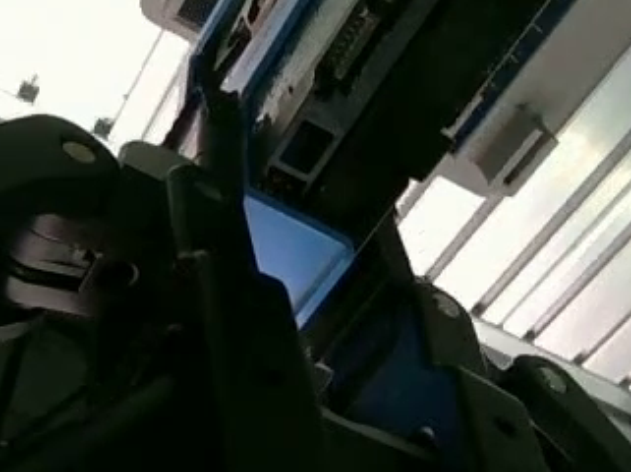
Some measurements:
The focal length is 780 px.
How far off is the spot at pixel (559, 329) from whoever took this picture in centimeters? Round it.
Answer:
Approximately 48 centimetres
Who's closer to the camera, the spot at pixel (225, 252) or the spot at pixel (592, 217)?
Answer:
The spot at pixel (225, 252)
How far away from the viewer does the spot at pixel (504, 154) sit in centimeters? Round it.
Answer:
Approximately 39 centimetres
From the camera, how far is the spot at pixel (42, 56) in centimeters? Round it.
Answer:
Approximately 36 centimetres
